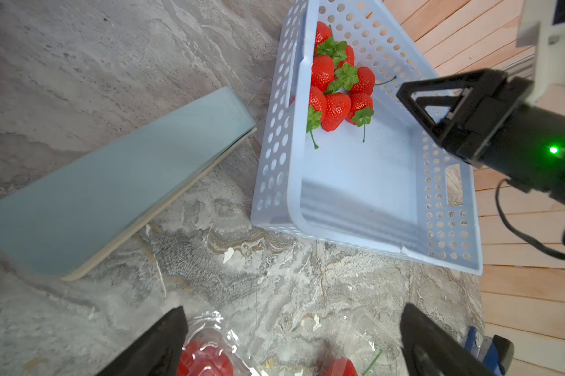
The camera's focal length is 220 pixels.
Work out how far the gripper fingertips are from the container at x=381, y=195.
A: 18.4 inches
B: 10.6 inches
B
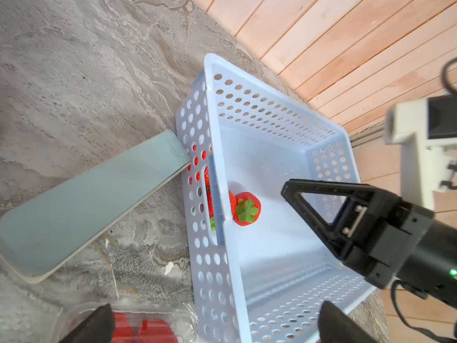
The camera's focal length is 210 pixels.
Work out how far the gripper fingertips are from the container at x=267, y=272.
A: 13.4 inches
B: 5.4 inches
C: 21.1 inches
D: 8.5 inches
D
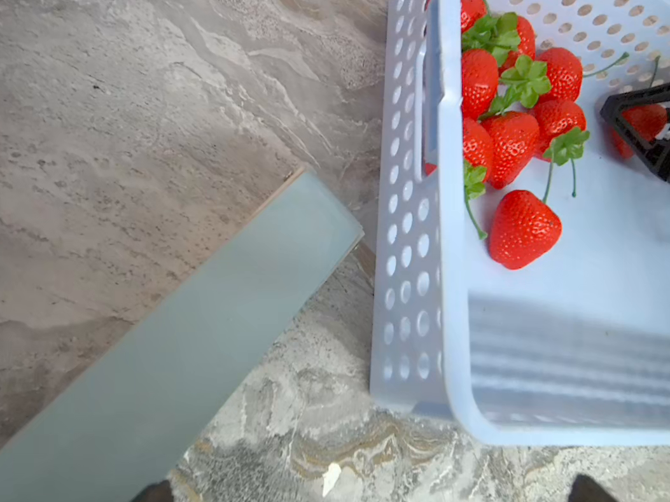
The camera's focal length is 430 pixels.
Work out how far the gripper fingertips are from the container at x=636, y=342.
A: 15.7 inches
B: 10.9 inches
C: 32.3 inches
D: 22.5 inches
B
